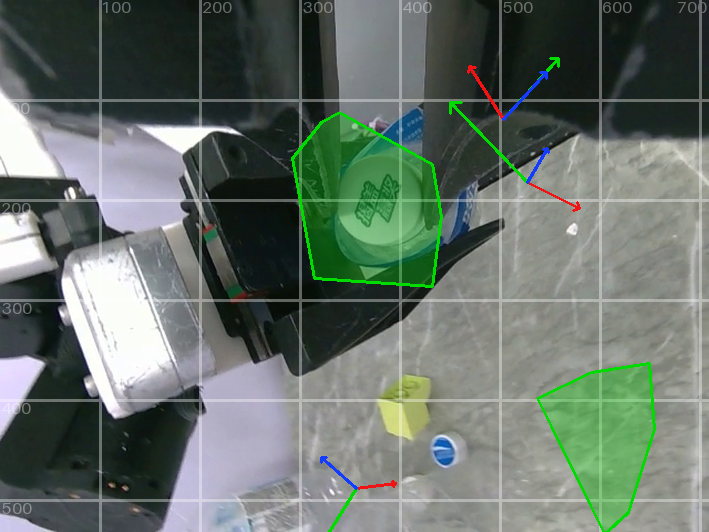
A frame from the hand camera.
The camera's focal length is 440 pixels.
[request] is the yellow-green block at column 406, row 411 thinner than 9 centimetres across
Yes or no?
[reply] yes
